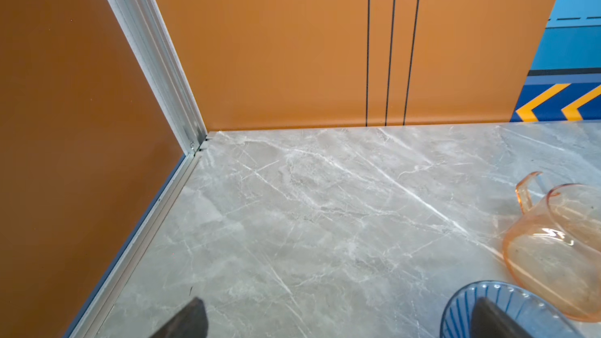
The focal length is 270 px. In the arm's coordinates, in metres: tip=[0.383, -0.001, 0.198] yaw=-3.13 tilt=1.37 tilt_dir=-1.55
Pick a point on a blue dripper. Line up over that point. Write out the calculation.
Blue dripper: at (460, 332)
Where the gripper would land: below the image
Offset right in the image ≈ 0.082 m
Offset up in the image ≈ 0.036 m
Image right, in the arm's axes = (cos(yaw), sin(yaw)) = (cos(-3.13), sin(-3.13)) = (-1.000, -0.012)
Image up, in the arm's axes = (-sin(yaw), cos(yaw)) = (0.012, -1.000)
Move = offset right × image right + offset up × image up = 0.082 × (-1.000, -0.012) + 0.036 × (0.012, -1.000) = (-0.082, -0.037) m
Goal = tip + move = (0.383, -0.001) + (-0.082, -0.037) = (0.301, -0.038) m
Length of the move = √((-0.082)² + (-0.037)²) = 0.090 m
Lined up before moving (within 0.02 m)? 0.090 ≥ 0.02, so no
